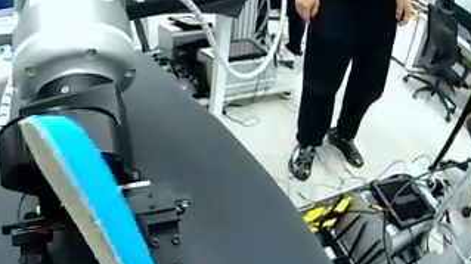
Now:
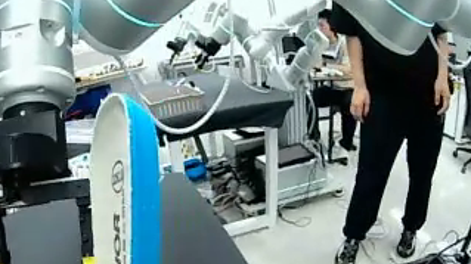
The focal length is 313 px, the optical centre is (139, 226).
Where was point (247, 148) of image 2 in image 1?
[186, 40]
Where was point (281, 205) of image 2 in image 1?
[226, 102]
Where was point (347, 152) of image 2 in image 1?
[294, 56]
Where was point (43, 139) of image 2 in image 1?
moved
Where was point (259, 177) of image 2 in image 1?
[201, 71]
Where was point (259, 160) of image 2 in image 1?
[203, 52]
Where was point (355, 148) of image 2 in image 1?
[301, 53]
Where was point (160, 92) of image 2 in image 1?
out of view
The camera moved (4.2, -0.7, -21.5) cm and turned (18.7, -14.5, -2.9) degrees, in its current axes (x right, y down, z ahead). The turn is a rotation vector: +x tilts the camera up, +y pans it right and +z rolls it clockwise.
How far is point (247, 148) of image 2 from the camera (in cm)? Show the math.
Same point in image 1: (186, 40)
Lens distortion: too large to triangulate
Depth: about 209.9 cm
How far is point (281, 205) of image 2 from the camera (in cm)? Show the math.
Same point in image 1: (226, 102)
Lens distortion: too large to triangulate
Depth: about 177.7 cm
